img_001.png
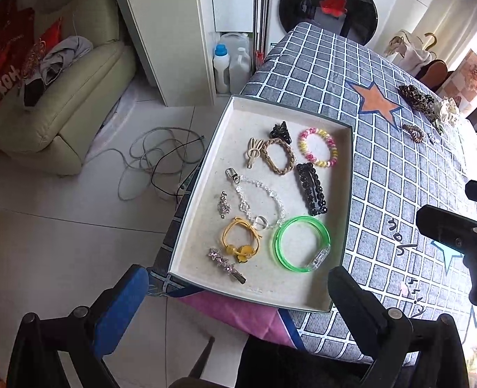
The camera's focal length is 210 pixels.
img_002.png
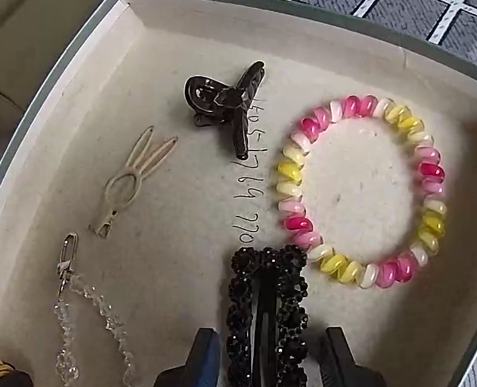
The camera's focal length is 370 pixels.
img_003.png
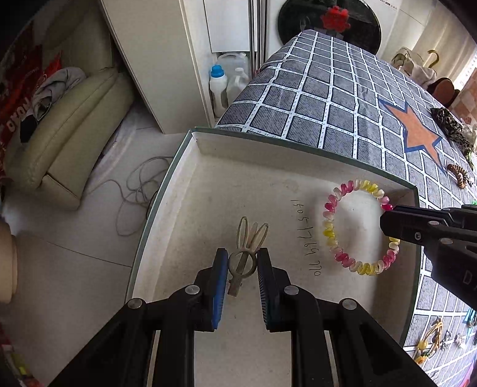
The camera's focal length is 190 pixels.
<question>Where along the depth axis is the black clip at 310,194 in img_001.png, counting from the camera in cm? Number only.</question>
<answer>30.8</answer>
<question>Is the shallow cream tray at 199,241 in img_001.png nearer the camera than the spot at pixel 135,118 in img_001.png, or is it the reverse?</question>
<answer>shallow cream tray at 199,241 in img_001.png</answer>
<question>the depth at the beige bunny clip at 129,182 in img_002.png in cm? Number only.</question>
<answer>16.8</answer>
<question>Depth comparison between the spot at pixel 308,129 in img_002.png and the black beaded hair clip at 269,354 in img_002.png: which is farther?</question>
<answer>spot at pixel 308,129 in img_002.png</answer>
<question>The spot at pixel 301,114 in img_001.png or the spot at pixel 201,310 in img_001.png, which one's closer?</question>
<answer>spot at pixel 201,310 in img_001.png</answer>
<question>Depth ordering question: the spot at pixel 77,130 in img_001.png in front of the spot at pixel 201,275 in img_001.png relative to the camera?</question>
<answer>Nope</answer>
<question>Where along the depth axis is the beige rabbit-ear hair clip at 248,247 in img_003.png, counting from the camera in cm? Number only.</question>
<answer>13.9</answer>
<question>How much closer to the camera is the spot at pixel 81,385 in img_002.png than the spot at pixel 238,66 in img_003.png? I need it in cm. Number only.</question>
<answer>64.5</answer>
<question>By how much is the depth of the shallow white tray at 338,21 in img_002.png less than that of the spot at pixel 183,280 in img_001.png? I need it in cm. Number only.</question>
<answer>14.9</answer>
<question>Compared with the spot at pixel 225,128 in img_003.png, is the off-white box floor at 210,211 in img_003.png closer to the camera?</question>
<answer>Yep</answer>
